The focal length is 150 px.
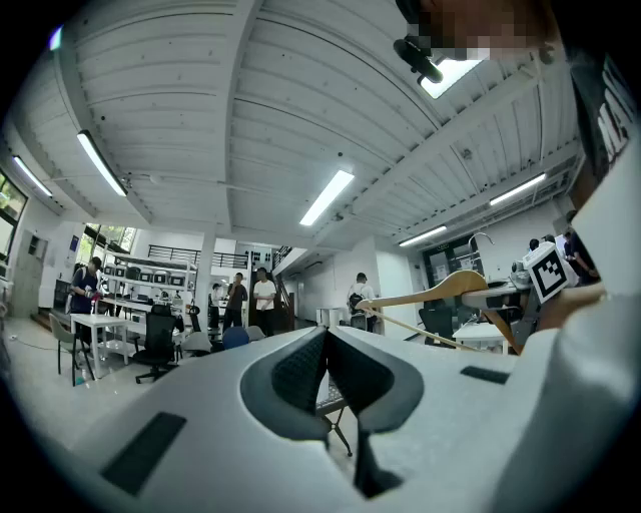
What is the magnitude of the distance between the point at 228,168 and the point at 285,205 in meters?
1.118

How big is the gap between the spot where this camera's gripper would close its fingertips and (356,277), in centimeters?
412.5

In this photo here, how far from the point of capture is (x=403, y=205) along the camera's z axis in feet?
8.524

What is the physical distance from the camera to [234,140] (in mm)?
1274

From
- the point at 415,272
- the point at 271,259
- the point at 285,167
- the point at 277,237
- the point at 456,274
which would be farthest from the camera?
the point at 271,259

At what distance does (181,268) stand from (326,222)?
3.108 metres

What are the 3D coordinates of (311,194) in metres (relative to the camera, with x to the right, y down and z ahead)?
(-0.161, -0.925, 2.290)

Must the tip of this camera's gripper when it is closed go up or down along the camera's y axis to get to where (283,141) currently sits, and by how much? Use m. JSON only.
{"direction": "up", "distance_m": 1.252}

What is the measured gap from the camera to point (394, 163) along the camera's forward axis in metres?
1.677

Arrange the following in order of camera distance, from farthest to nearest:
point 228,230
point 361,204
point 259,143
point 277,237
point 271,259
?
point 271,259
point 277,237
point 228,230
point 361,204
point 259,143

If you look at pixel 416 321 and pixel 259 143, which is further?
pixel 416 321

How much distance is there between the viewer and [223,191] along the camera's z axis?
1769 millimetres

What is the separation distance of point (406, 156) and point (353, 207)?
1.161 metres

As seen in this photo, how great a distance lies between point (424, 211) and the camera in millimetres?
2760

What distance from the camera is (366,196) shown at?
7.230 feet

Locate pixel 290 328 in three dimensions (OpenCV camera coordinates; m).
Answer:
(-1.046, 2.514, 4.703)

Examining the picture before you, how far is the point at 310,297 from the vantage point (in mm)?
6137

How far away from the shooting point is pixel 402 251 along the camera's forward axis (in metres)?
4.139

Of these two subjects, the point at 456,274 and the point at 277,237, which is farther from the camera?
the point at 277,237

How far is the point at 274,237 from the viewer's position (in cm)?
347.7

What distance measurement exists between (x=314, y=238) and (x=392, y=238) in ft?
7.080

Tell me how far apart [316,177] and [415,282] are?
4.121 meters

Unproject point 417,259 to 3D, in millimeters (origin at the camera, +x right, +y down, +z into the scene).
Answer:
(3164, 190, 4550)

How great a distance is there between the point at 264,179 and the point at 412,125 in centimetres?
191.0

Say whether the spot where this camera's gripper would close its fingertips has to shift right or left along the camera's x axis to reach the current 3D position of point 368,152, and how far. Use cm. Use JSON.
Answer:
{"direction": "right", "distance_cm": 53.1}

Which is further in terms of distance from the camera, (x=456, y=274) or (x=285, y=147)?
(x=285, y=147)

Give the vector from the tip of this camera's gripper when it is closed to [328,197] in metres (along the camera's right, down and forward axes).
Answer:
(0.063, -0.731, 1.665)
